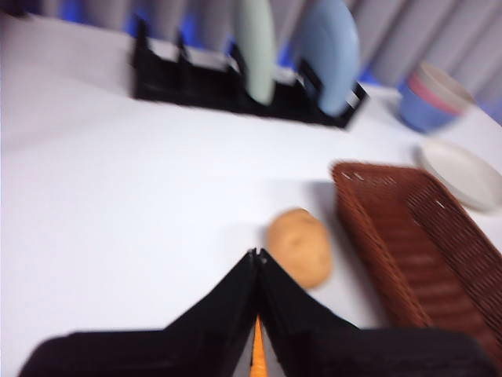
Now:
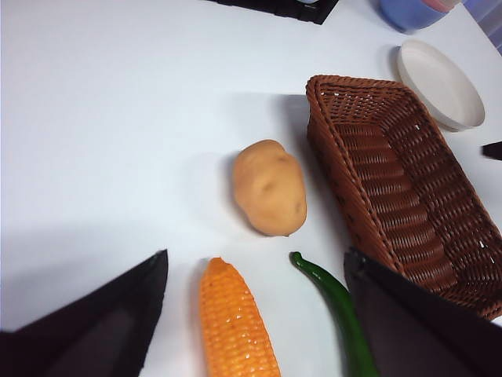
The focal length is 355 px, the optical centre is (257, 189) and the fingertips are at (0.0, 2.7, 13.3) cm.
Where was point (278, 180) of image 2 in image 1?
[303, 236]
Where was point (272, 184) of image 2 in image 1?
[299, 240]
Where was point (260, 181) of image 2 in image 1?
[288, 237]
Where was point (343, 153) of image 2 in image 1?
[368, 223]
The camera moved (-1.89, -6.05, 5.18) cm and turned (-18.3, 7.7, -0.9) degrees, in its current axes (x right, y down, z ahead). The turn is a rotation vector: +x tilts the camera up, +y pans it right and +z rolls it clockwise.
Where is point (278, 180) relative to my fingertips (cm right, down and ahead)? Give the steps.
In image 1: (303, 236)
Lens distortion: small
With the camera's turn undone = (303, 236) rotated by (18.3, -7.7, 0.9) degrees = (255, 122)
Disparity in y = 122 − 180 = -58 px
Pixels from centre = 122 − 189 = -67 px
Depth = (focal length × move down − pixels from centre × move ahead) ÷ disparity = (355 × (-6.05) − (-67) × 5.18) ÷ (-58) = (-2147.75 − (-347.06)) ÷ (-58) = -1800.69 ÷ (-58) = 31.0 cm
Right of the camera = (x − centre x) × depth ÷ focal length = (278 − 257) × 31.0 ÷ 355 = 1.8 cm
Down from the camera = (y − centre y) × depth ÷ focal length = (180 − 189) × 31.0 ÷ 355 = -0.8 cm
From the fingertips = (right, down, depth) − fingertips = (1.8, -0.8, 31.0) − (0.0, 2.7, 13.3) = (1.8, -3.5, 17.7) cm
Between the fingers? no
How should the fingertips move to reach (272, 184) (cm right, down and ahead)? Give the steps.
In image 1: (299, 240)
Lens distortion: small
With the camera's turn undone = (299, 240) rotated by (18.3, -7.7, 0.9) degrees = (251, 126)
Disparity in y = 126 − 184 = -58 px
Pixels from centre = 126 − 189 = -63 px
Depth = (focal length × move down − pixels from centre × move ahead) ÷ disparity = (355 × (-6.05) − (-63) × 5.18) ÷ (-58) = (-2147.75 − (-326.34)) ÷ (-58) = -1821.41 ÷ (-58) = 31.4 cm
Right of the camera = (x − centre x) × depth ÷ focal length = (272 − 257) × 31.4 ÷ 355 = 1.3 cm
Down from the camera = (y − centre y) × depth ÷ focal length = (184 − 189) × 31.4 ÷ 355 = -0.4 cm
From the fingertips = (right, down, depth) − fingertips = (1.3, -0.4, 31.4) − (0.0, 2.7, 13.3) = (1.3, -3.1, 18.1) cm
Between the fingers? no
